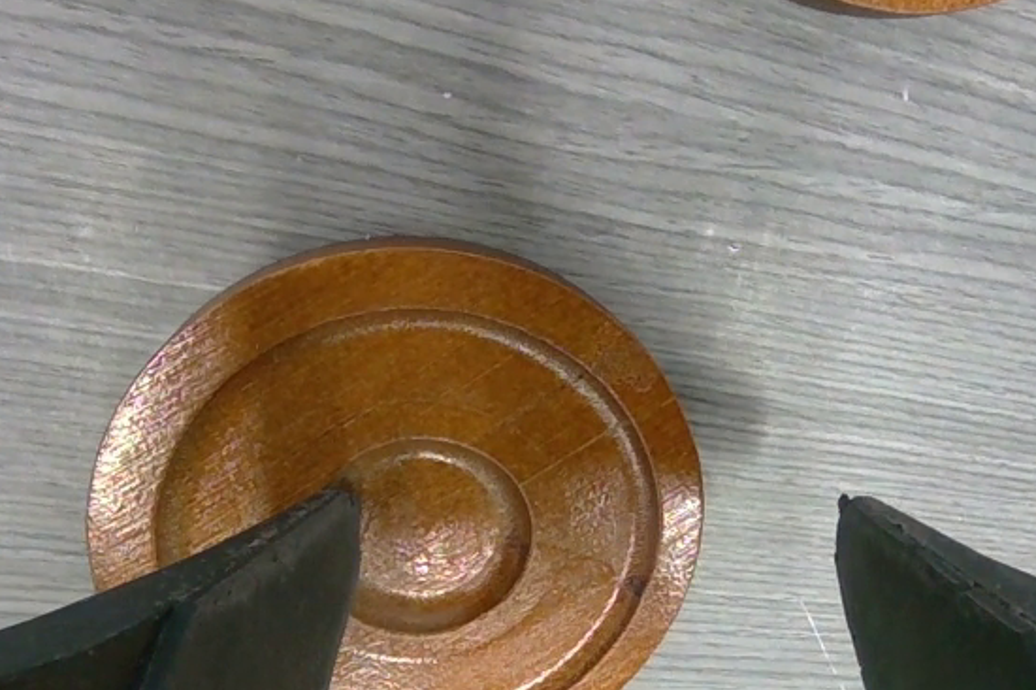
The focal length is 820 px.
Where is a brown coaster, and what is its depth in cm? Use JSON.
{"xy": [405, 368], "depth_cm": 13.9}
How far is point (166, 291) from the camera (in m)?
0.134
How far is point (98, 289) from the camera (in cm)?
13.2
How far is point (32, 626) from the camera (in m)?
0.085
